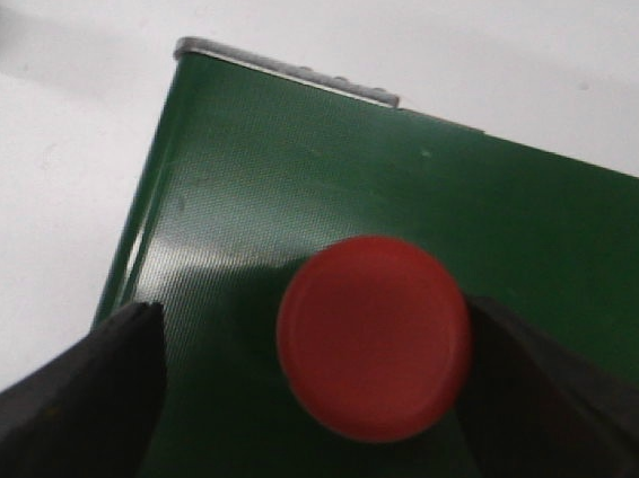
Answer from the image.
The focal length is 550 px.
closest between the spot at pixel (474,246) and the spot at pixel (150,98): the spot at pixel (474,246)
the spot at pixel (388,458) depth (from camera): 18.3 cm
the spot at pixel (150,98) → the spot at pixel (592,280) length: 19.8 cm
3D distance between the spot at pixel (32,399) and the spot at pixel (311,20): 22.9 cm
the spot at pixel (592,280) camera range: 19.7 cm
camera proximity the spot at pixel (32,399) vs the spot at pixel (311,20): the spot at pixel (32,399)
